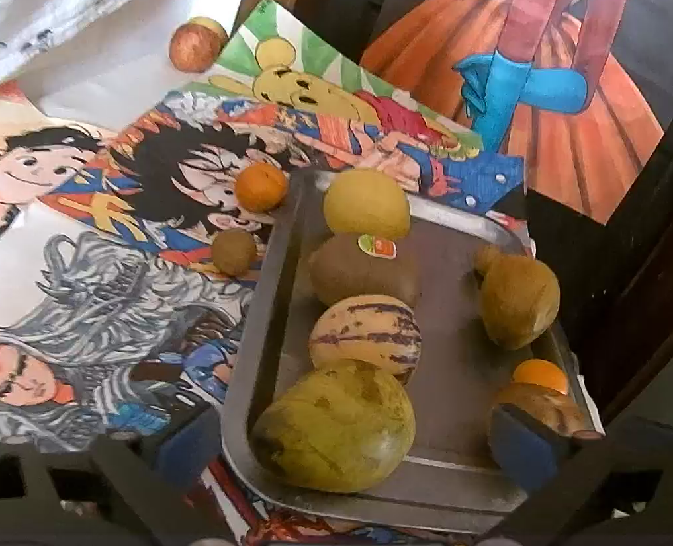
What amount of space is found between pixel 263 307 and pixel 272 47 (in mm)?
480

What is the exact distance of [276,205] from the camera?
1.119 feet

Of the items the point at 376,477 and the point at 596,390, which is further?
the point at 596,390

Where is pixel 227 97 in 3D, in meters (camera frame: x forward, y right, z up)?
(0.468, -0.111, 0.178)

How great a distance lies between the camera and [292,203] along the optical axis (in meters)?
0.35

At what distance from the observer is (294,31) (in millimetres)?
616

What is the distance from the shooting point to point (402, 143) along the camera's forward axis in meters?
0.47

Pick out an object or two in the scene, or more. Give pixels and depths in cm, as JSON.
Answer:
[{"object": "reddish fruit", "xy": [197, 47], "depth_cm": 52.1}, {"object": "brown fruit", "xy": [233, 252], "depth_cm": 27.3}, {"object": "steel tray", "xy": [245, 334], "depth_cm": 23.3}, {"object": "striped melon", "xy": [366, 338], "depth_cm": 21.4}, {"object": "large yellow-green fruit", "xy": [338, 427], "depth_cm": 16.3}, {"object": "lemon", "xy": [366, 203], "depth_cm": 32.2}]

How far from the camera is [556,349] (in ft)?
0.99

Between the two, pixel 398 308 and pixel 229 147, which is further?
pixel 229 147

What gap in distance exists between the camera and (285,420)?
16.1 centimetres

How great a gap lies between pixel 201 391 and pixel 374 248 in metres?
0.12

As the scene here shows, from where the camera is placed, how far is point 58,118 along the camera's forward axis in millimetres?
354

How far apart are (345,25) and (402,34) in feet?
0.34

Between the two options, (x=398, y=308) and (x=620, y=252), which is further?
(x=620, y=252)

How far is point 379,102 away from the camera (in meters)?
0.64

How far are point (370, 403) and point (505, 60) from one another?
805mm

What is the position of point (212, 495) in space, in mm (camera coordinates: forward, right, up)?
(167, -48, -83)
